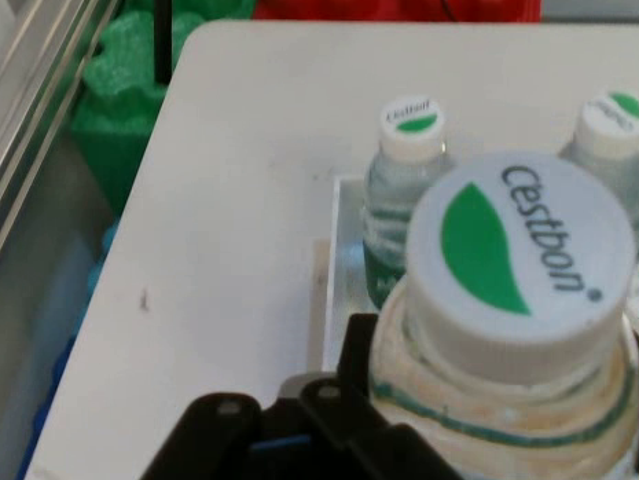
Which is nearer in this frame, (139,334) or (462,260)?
(462,260)

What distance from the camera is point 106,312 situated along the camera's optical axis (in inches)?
22.92

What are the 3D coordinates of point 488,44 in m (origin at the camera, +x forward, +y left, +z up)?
(0.691, -0.142, 0.164)

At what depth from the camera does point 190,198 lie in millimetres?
634

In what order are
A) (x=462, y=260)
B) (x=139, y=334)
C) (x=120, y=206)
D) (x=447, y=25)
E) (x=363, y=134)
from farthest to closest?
(x=120, y=206)
(x=447, y=25)
(x=363, y=134)
(x=139, y=334)
(x=462, y=260)

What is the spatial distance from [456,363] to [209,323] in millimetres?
447

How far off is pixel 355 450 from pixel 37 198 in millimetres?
854

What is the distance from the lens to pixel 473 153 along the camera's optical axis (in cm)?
62.5

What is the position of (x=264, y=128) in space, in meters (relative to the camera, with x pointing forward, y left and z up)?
(0.667, 0.044, 0.090)

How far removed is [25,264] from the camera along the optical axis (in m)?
0.90

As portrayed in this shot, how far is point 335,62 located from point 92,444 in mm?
363

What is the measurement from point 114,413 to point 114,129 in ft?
1.18

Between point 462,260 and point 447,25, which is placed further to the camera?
point 447,25

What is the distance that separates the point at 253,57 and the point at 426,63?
0.495 feet

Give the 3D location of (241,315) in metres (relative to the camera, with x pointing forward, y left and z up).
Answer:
(0.567, 0.053, -0.051)

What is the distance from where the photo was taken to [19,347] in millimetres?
905

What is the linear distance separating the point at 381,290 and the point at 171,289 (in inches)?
6.82

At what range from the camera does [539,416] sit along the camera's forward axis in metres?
0.14

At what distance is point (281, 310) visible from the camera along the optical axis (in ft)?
1.86

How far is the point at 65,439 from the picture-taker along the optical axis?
0.53m

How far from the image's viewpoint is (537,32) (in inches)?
27.23

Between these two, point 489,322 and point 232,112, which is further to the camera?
point 232,112

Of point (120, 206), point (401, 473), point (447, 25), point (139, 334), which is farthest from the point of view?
point (120, 206)
